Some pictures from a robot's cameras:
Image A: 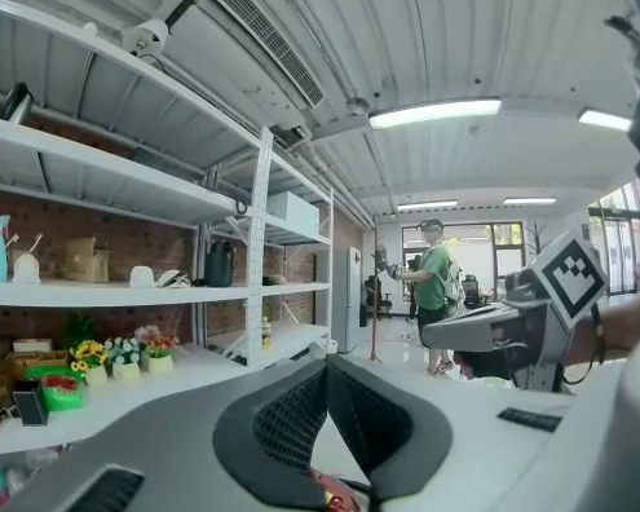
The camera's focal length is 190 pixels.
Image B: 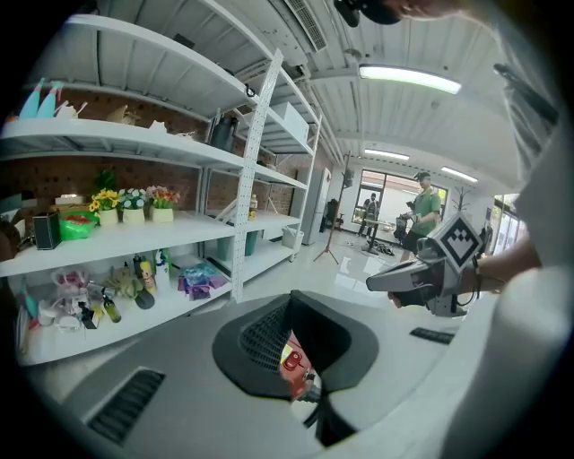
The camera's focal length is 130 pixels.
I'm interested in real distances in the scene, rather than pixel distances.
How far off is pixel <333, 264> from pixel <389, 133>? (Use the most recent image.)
3.33 m

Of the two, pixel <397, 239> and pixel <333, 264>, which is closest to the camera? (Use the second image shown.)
pixel <333, 264>

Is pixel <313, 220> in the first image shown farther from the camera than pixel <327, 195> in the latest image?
no

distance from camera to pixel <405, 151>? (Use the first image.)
2.57 m

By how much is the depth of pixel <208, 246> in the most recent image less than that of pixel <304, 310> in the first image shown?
1.37 m

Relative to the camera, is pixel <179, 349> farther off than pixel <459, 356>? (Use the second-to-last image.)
yes

